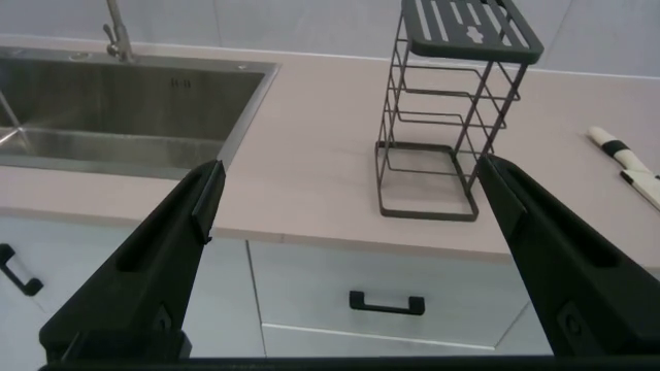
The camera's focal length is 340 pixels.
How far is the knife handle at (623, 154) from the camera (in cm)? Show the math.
Real span ≈ 10.5 cm
Edges: (590, 129), (644, 171)
Span in the image = √((644 − 590)² + (171 − 129)²) = 68 px
Depth = focal length × real span ÷ span in the image = 340 × 10.5 ÷ 68 = 52.5 cm
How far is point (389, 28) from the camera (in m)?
0.738
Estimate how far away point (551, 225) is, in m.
0.092
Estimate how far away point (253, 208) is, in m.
0.384
